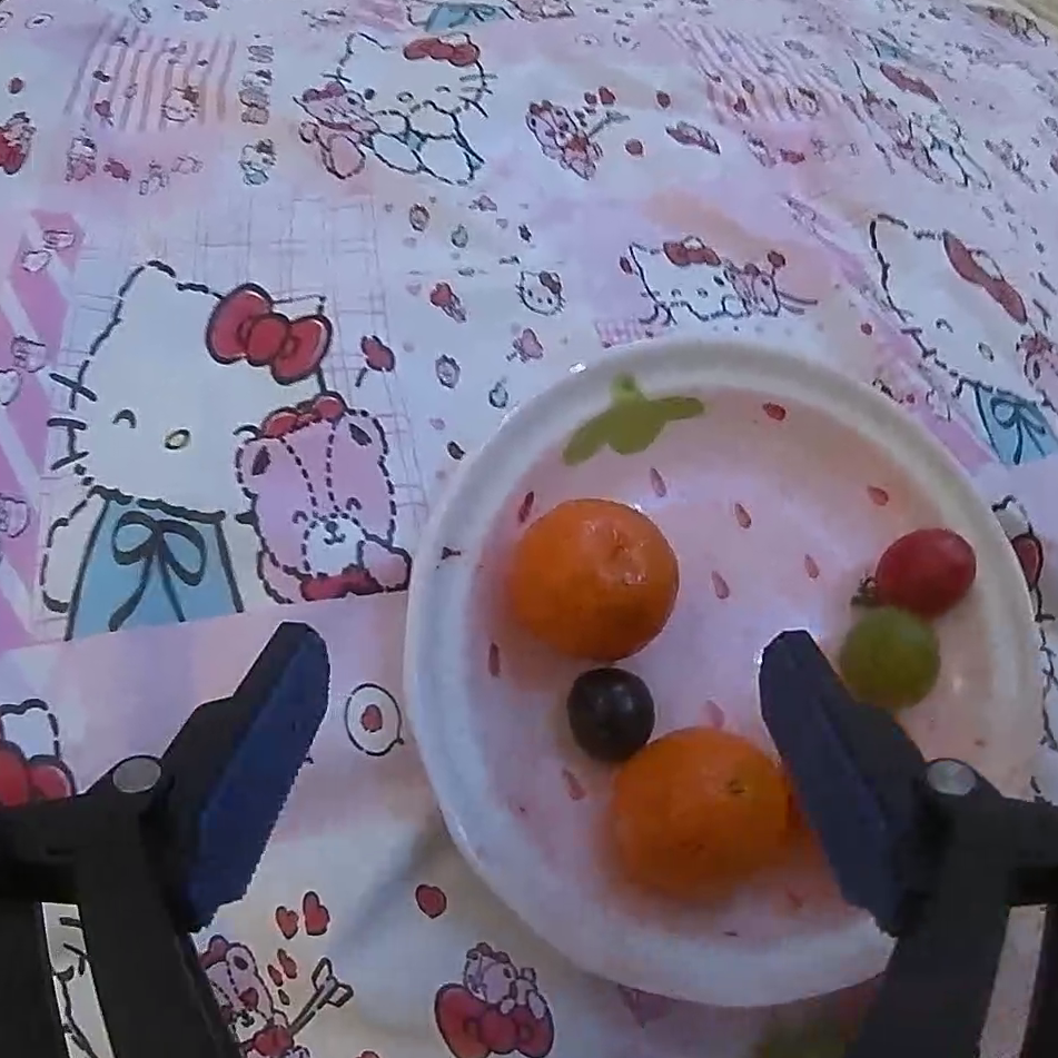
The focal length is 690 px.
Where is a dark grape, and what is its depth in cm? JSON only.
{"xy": [612, 714], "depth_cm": 16.6}
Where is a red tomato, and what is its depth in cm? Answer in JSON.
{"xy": [926, 570], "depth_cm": 18.7}
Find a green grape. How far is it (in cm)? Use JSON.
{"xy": [889, 654], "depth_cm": 17.7}
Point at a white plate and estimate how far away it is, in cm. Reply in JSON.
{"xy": [998, 554], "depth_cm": 19.5}
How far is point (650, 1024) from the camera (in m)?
0.127
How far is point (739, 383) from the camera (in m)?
0.221
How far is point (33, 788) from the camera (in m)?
0.123
